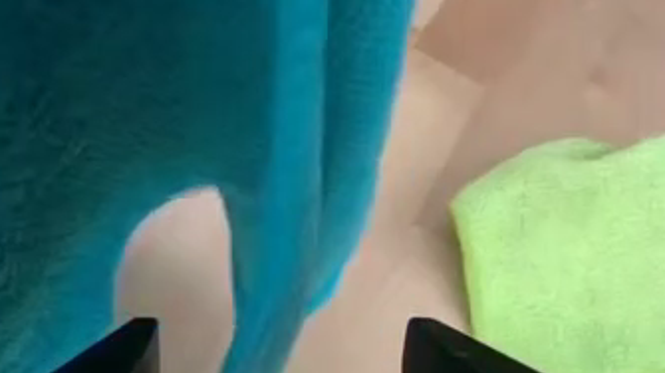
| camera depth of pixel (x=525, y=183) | 30.3 centimeters |
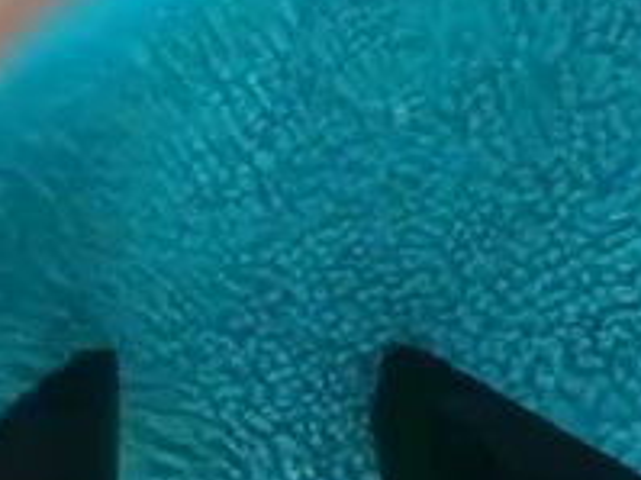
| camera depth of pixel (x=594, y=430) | 11.5 centimeters |
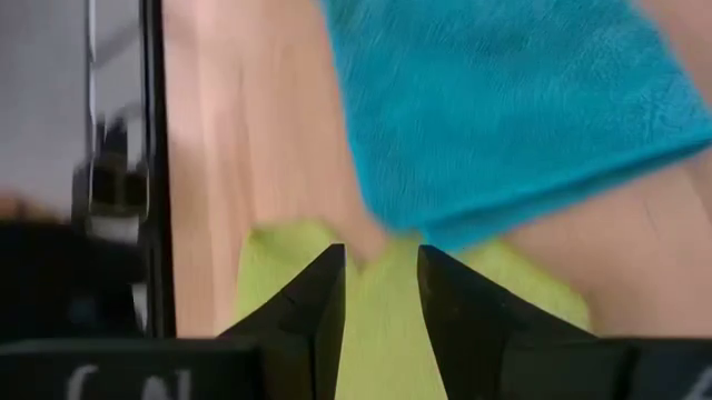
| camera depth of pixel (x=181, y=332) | 27.6 centimeters |
